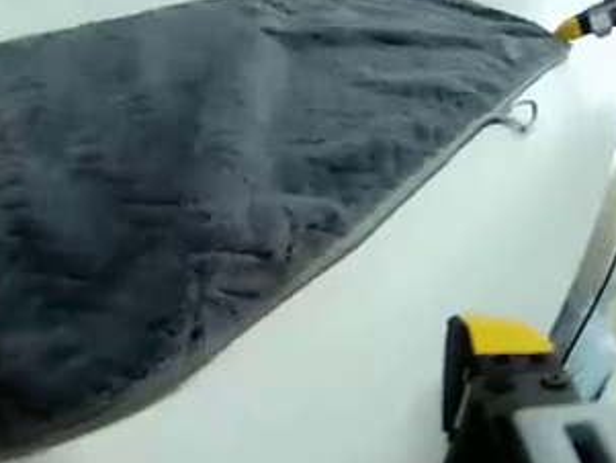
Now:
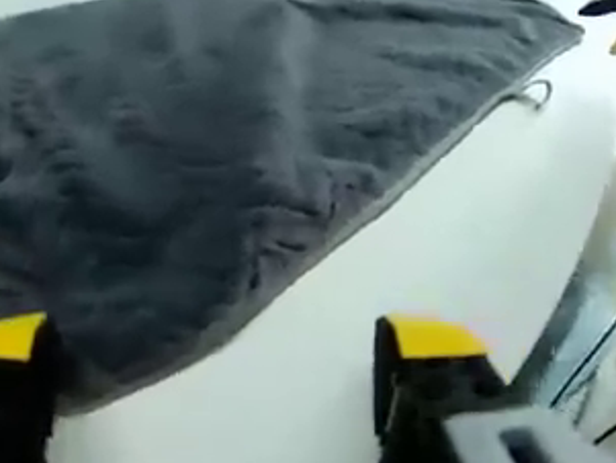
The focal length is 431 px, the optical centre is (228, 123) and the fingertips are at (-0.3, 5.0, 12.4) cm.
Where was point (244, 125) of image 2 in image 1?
[200, 163]
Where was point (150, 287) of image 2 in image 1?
[88, 333]
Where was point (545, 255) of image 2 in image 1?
[534, 285]
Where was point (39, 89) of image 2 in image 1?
[1, 121]
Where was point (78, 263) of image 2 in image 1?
[19, 305]
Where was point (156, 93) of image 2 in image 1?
[119, 127]
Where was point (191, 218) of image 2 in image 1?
[138, 261]
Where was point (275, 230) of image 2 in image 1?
[221, 277]
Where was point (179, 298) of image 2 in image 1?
[116, 346]
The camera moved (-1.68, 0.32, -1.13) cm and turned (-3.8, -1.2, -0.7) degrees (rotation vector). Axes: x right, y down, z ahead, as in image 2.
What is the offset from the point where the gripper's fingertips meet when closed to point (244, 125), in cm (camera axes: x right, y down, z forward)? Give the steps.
In image 1: (200, 163)
Lens distortion: small
Corrected for the turn = (200, 163) rotated by (3.8, 1.2, 0.7) degrees = (209, 134)
Parallax in x = 209 − 244 = -35 px
Pixels from centre = 209 − 228 = -19 px
Depth = (focal length × move right − pixels from centre × move ahead) ÷ parallax = (431 × (-1.68) − (-19) × (-1.13)) ÷ (-35) = (-724.08 − 21.47) ÷ (-35) = -745.55 ÷ (-35) = 21.3 cm
Right of the camera = (x − centre x) × depth ÷ focal length = (244 − 228) × 21.3 ÷ 431 = 0.8 cm
Down from the camera = (y − centre y) × depth ÷ focal length = (125 − 123) × 21.3 ÷ 431 = 0.1 cm
From the fingertips = (right, down, depth) − fingertips = (0.8, 0.1, 21.3) − (-0.3, 5.0, 12.4) = (1.1, -4.9, 8.9) cm
If I closed now, would that point be between the fingertips? no
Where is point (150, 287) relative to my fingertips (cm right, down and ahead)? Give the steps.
In image 1: (88, 333)
Lens distortion: too large to triangulate
Depth by eye ≈ 13.7 cm
Right of the camera ≈ -2.7 cm
Down from the camera ≈ 5.6 cm
From the fingertips = (right, down, depth) − fingertips = (-2.7, 5.6, 13.7) − (-0.3, 5.0, 12.4) = (-2.4, 0.6, 1.3) cm
If I closed now, would that point be between the fingertips? maybe
